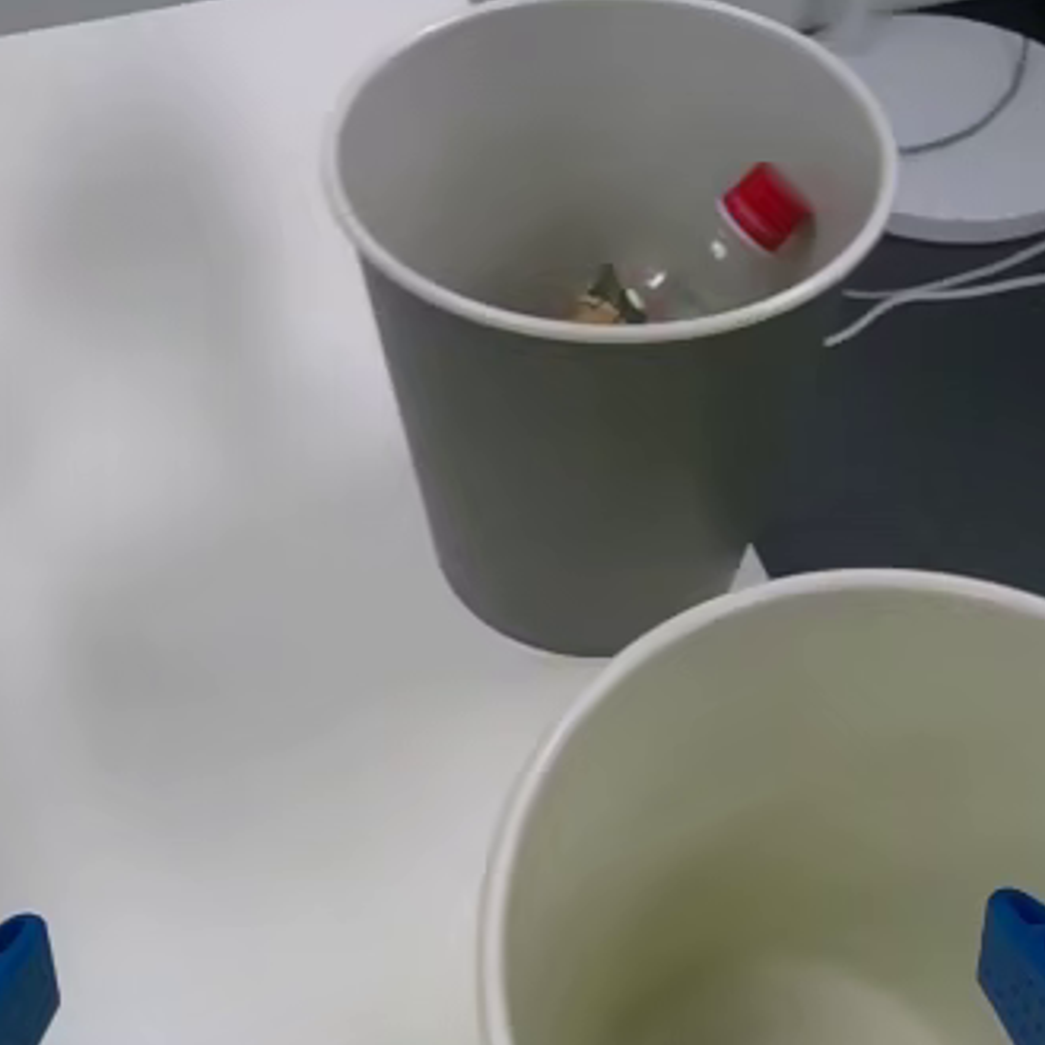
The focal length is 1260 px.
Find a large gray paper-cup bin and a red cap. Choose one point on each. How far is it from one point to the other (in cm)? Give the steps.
Large gray paper-cup bin: at (474, 182), depth ≈ 55.3 cm
Red cap: at (760, 204), depth ≈ 50.8 cm
Offset across the image ≈ 12.0 cm
Depth offset = 55.3 - 50.8 = 4.5 cm
Distance = sqrt(offset across the image^2 + depth offset^2) = sqrt(12.0^2 + 4.5^2) = 12.8 cm
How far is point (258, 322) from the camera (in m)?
0.741
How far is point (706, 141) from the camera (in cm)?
54.6
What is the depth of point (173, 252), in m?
0.780
